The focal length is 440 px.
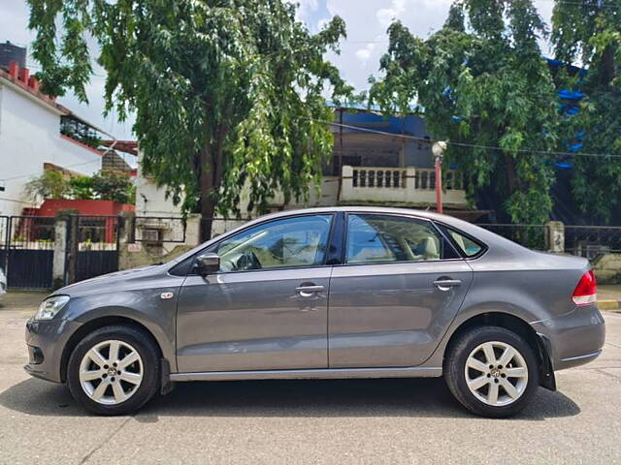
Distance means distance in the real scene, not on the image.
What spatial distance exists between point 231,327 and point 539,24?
1417 cm

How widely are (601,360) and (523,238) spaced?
7937mm

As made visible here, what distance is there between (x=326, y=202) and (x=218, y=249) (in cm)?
1279

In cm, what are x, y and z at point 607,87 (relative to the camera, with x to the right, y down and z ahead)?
(909, -443, 1360)

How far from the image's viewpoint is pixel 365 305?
3467 millimetres

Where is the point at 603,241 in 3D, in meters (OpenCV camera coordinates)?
(8.73, 0.28, 13.27)

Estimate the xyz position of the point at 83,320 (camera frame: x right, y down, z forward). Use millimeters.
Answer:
(-1760, 682, 3455)

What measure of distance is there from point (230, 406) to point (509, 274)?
2.51 metres

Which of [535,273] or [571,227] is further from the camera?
[571,227]

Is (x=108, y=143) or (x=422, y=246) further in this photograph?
(x=108, y=143)

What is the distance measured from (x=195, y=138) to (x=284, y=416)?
7.78m

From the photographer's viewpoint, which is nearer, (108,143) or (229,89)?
(229,89)

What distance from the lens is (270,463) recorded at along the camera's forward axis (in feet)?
8.96

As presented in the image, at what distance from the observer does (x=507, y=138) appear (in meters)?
12.0

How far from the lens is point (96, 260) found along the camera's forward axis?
36.2ft

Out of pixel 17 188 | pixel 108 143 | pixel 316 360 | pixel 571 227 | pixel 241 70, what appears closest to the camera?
pixel 316 360

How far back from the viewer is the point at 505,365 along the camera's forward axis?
345cm

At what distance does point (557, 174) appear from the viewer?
15.5 m

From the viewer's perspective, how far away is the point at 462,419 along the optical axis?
3.43 meters

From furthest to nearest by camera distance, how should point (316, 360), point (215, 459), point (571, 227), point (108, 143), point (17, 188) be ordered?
point (108, 143)
point (17, 188)
point (571, 227)
point (316, 360)
point (215, 459)

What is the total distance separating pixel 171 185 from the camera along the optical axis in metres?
11.0

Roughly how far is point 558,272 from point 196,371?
2.97m

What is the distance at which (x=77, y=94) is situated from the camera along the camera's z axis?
10.5 metres
